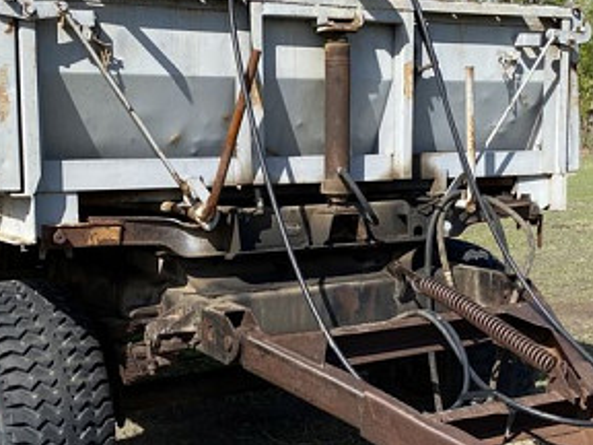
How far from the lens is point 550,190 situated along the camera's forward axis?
4.65 m

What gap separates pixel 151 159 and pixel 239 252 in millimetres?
474

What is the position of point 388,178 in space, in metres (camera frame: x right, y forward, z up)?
(0.39, 4.12, 0.19)

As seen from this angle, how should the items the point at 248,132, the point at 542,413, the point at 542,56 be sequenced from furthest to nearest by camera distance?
the point at 542,56, the point at 248,132, the point at 542,413

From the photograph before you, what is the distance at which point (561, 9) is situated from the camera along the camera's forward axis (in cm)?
443

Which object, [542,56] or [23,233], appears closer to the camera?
[23,233]

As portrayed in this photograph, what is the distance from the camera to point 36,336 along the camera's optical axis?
150 inches

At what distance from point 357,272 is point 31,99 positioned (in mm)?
1486

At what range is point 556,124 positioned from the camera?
460 cm

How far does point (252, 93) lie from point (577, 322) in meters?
4.79

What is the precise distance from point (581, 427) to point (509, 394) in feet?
4.78

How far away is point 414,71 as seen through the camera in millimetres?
4123

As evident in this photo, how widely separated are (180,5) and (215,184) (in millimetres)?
678

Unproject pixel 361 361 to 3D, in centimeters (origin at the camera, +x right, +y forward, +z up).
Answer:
(24, 360, -51)

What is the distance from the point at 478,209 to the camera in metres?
4.08

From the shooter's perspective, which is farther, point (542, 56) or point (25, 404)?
point (542, 56)

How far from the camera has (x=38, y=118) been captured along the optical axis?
11.1ft

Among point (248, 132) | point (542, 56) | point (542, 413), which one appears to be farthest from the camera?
point (542, 56)

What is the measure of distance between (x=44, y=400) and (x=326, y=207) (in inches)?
51.0

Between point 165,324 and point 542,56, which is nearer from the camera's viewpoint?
point 165,324

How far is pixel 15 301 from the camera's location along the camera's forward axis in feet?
13.0

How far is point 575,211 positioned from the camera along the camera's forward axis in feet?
54.2

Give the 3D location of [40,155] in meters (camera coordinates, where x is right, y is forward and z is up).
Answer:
(-0.88, 3.39, 0.23)
